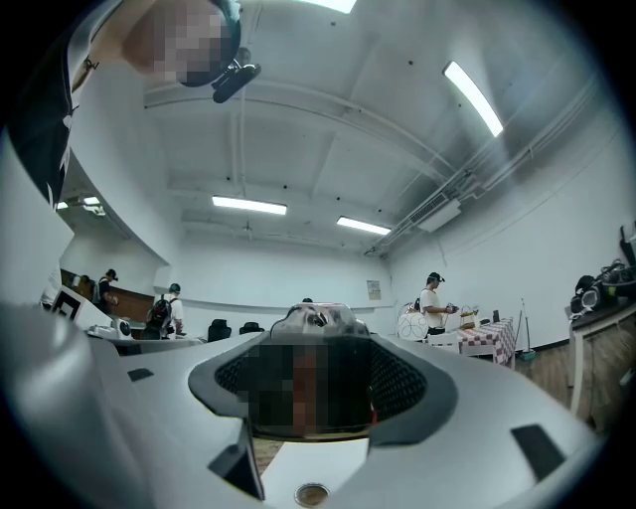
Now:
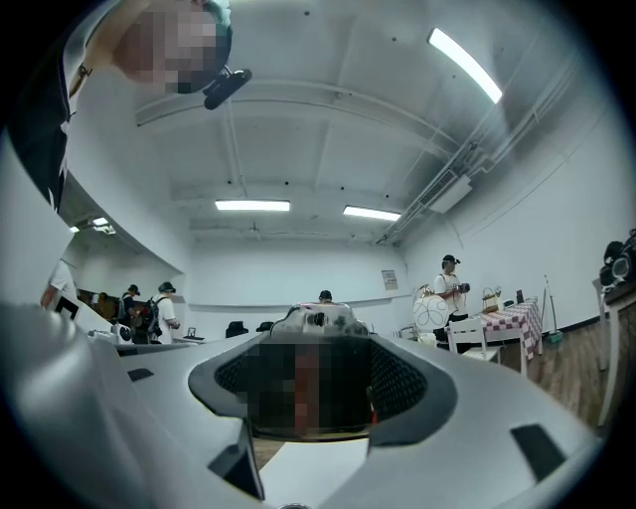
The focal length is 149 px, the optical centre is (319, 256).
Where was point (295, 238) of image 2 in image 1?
[286, 241]
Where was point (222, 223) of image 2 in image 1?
[215, 218]
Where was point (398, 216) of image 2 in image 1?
[389, 230]
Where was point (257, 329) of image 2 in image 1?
[242, 329]
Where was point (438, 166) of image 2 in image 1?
[432, 188]
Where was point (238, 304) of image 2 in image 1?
[223, 302]
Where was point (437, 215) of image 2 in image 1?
[425, 233]
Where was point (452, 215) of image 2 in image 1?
[439, 235]
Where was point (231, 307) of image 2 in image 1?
[215, 304]
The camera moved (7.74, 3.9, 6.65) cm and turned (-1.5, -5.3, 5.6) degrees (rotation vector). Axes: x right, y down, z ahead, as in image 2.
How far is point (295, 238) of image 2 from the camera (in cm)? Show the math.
Same point in image 1: (286, 241)
Lens distortion: small
Corrected for the turn = (286, 241) rotated by (1.5, 5.3, -5.6) degrees = (299, 240)
Parallax in x = 299 - 295 = 4 px, too small to triangulate
Estimated depth ≈ 355.7 cm
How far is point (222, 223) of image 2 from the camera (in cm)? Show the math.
Same point in image 1: (215, 218)
Lens distortion: too large to triangulate
Estimated depth ≈ 295.3 cm
